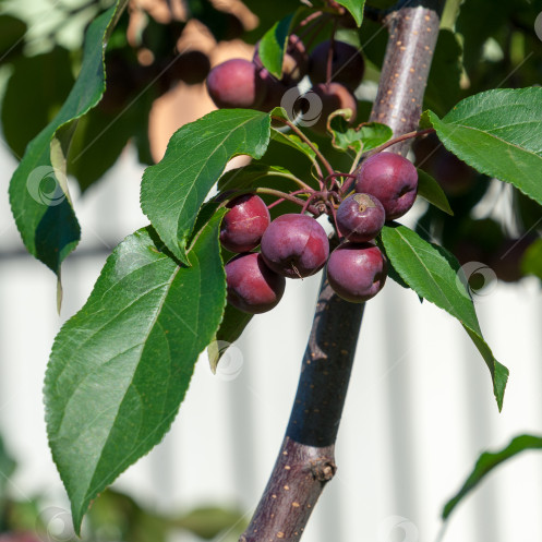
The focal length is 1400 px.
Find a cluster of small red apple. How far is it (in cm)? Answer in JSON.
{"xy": [312, 239], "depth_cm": 36.8}
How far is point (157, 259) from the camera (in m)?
0.367
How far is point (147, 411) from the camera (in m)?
0.336
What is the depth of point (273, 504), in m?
0.377
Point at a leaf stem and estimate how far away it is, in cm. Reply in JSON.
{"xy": [400, 140], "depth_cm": 38.7}
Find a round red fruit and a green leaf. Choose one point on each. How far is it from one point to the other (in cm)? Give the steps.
Round red fruit: at (294, 245), depth: about 36.5 cm
Green leaf: at (129, 359), depth: about 35.0 cm
Gap in the image plane: about 5.1 cm
Depth gap = 36.5 - 35.0 = 1.5 cm
Distance = sqrt(gap in the image plane^2 + depth gap^2) = sqrt(5.1^2 + 1.5^2) = 5.3 cm
